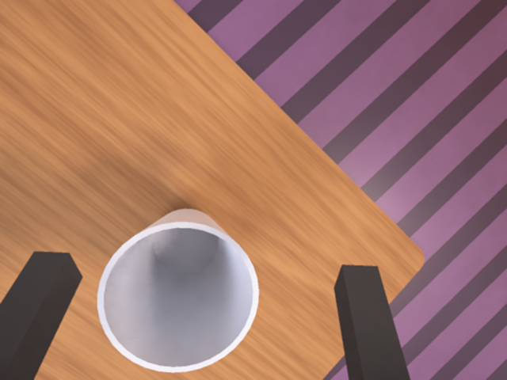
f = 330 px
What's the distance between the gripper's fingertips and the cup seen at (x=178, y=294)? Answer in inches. The fingertips are 5.1 inches from the cup seen at (x=178, y=294).
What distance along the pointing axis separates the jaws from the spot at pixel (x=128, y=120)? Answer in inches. Around 5.9 inches forward.
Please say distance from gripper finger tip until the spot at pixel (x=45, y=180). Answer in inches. About 7.5 inches.
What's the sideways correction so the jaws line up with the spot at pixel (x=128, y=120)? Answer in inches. My estimate is 3.3 inches left.
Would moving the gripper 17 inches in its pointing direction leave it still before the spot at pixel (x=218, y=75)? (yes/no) No.
